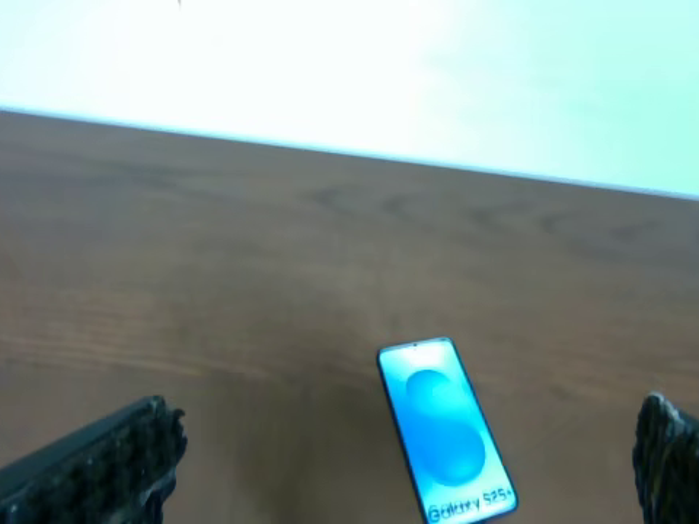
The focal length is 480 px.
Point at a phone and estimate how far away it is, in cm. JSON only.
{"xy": [465, 494], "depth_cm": 35.4}
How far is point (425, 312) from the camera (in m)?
0.478
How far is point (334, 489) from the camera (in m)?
0.348
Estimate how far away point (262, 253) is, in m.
0.495
